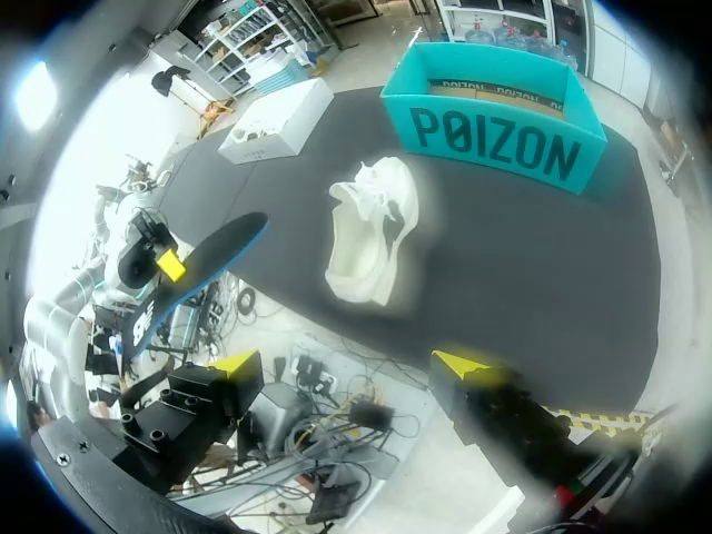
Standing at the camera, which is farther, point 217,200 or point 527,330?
point 217,200

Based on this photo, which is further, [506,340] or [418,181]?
[418,181]

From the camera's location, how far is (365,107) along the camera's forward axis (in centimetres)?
56.9

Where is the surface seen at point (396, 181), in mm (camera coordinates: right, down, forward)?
(85, -154, 386)

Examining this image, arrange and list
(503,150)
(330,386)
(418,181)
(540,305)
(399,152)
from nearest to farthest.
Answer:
(540,305) < (503,150) < (418,181) < (399,152) < (330,386)

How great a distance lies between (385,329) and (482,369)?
301 millimetres

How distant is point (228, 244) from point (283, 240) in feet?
0.952

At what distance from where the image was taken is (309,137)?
628 millimetres

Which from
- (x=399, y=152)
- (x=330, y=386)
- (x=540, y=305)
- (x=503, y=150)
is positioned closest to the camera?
(x=540, y=305)

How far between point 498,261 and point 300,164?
549 millimetres

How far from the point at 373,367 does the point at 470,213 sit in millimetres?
852

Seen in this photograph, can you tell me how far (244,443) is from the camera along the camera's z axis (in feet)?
2.608

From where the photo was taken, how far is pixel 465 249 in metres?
0.358

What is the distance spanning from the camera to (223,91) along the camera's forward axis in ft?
11.011

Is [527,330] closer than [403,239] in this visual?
Yes

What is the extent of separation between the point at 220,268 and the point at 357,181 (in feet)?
0.891

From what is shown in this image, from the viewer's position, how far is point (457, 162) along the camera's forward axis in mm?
403

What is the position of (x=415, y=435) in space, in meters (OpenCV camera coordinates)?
(0.303, 0.743, 0.830)

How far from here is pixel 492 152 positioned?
331 mm

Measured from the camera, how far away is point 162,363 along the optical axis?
214.6cm

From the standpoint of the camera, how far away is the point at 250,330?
153.0 cm

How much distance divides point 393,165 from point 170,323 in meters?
2.056

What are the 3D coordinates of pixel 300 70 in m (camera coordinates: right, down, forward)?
(-0.556, -2.355, 1.994)
